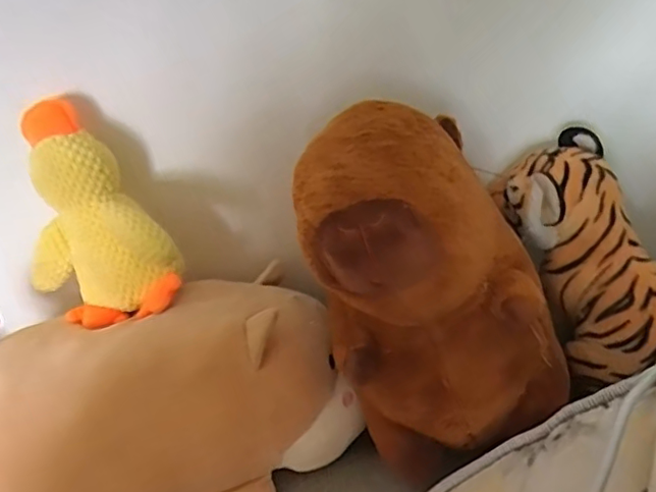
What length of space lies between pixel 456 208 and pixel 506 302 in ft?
0.315

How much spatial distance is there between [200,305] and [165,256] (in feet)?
0.210

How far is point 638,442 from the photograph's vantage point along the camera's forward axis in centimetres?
34.2

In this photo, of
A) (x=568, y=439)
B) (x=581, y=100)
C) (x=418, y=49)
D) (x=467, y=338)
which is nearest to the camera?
(x=568, y=439)

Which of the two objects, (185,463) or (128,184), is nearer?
(185,463)

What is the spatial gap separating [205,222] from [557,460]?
43.2 cm

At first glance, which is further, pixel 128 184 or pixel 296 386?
pixel 128 184

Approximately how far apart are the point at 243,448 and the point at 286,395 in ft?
0.183

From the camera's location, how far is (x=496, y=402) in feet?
1.553

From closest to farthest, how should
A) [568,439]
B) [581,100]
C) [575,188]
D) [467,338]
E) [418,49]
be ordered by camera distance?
1. [568,439]
2. [467,338]
3. [575,188]
4. [581,100]
5. [418,49]

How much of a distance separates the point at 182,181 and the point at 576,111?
0.422 meters

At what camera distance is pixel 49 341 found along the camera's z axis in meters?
0.557

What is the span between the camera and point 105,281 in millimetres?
583

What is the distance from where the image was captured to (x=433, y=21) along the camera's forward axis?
26.60 inches

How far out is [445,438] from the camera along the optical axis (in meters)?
0.489

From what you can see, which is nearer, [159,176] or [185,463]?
[185,463]

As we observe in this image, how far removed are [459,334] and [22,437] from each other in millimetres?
357

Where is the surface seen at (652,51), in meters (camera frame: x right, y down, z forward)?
(0.327, -0.196, 0.556)

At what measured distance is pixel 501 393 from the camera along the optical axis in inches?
18.62

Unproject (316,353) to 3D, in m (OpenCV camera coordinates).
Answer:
(-0.010, 0.101, 0.550)

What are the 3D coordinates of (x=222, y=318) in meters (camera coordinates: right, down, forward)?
(-0.094, 0.065, 0.537)

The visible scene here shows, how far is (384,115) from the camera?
0.438 metres

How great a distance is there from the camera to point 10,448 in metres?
0.488
